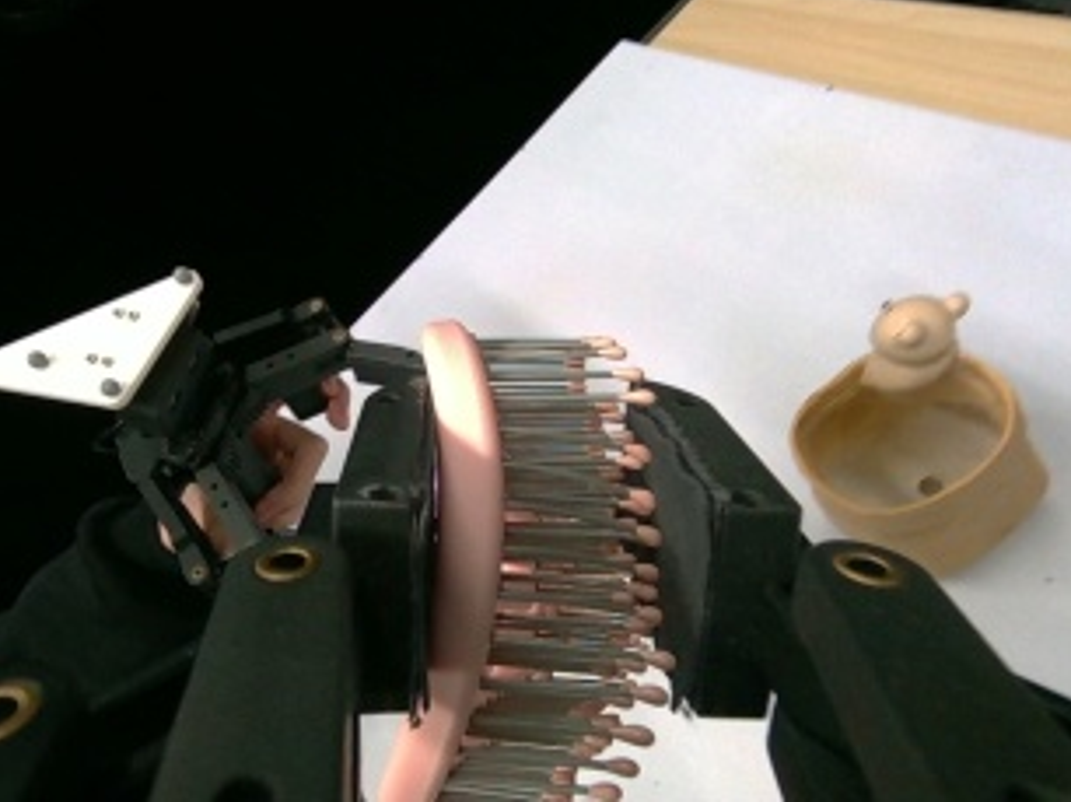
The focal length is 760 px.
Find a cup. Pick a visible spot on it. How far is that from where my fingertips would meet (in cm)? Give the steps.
Where the fingertips would meet: pixel (514, 426), depth ≈ 11.2 cm
Cup: pixel (922, 450), depth ≈ 32.6 cm
Ahead = object depth - fingertip depth = 32.6 - 11.2 = 21.4 cm
Right of the fingertips ≈ 19.3 cm
Down from the fingertips ≈ 2.3 cm
Total distance = sqrt(ahead^2 + right^2 + down^2) = sqrt(21.4^2 + 19.3^2 + 2.3^2) = 28.9 cm
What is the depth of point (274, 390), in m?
0.338
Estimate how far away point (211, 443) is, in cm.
32.6
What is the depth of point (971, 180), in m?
0.400
